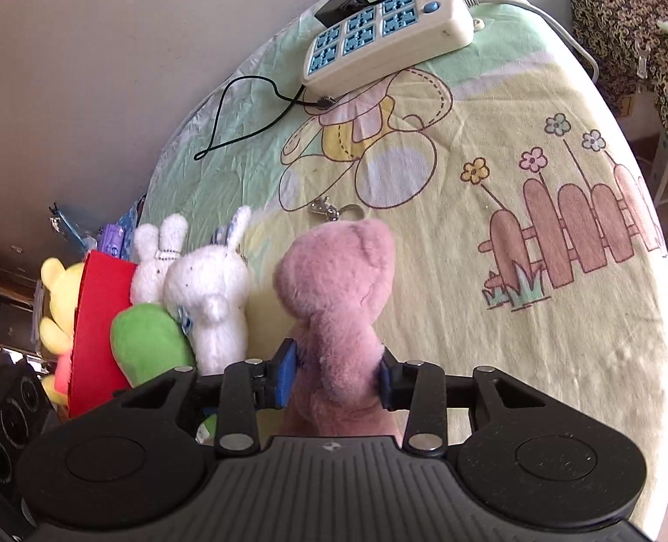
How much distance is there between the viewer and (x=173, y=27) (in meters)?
0.384

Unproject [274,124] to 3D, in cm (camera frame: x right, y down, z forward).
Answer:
(-6.7, -16.6, 33.6)

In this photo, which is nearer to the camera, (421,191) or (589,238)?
(589,238)

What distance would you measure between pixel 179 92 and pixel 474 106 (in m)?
0.596

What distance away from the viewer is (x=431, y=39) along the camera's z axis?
0.191 m

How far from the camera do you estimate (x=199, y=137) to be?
51.5 centimetres

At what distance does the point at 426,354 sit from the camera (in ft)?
0.530

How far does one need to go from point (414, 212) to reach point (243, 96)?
375 millimetres

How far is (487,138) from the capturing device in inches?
6.64

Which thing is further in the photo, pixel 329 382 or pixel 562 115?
pixel 562 115

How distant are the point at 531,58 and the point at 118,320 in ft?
1.229

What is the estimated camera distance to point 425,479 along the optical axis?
1.80 inches

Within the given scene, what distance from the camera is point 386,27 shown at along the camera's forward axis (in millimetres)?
209

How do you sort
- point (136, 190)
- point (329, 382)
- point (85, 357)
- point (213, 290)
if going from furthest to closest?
point (136, 190) → point (85, 357) → point (213, 290) → point (329, 382)

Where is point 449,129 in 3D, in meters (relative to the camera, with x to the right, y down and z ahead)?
(0.075, -0.093, 0.188)

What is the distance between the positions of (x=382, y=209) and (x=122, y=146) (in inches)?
30.95

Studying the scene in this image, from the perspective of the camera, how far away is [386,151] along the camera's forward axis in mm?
219
